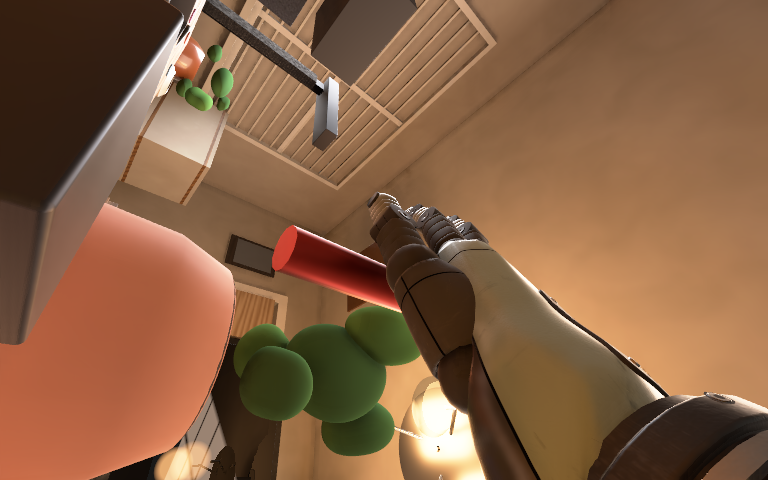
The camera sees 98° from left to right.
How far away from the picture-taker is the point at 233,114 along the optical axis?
300.8cm

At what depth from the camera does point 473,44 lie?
2656mm

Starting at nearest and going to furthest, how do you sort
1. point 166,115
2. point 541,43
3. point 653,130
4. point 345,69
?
point 345,69 < point 653,130 < point 166,115 < point 541,43

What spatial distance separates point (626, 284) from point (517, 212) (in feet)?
2.764

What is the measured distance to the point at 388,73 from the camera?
279.9 centimetres

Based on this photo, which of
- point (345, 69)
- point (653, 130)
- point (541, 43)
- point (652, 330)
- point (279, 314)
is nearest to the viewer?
point (345, 69)

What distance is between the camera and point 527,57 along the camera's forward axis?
2.768 meters

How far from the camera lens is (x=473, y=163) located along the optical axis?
9.551 ft

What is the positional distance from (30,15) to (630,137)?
2542mm

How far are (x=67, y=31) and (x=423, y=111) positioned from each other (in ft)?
10.772

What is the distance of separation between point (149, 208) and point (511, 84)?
11.426 feet

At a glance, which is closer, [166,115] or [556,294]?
[556,294]

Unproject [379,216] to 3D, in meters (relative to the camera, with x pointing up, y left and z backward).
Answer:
(0.011, 0.002, -0.162)

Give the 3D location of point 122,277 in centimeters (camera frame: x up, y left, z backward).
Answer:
(-3.0, 21.2, -26.9)

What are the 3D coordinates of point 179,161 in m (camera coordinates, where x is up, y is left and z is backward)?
(0.561, 1.461, -2.373)

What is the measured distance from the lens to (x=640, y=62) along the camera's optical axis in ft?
6.959

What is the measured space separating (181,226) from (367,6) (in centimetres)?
299.5

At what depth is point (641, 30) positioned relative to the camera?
219.6 centimetres

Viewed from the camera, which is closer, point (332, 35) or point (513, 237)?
point (332, 35)

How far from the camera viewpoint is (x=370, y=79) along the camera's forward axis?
2831 mm

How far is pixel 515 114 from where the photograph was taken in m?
2.755
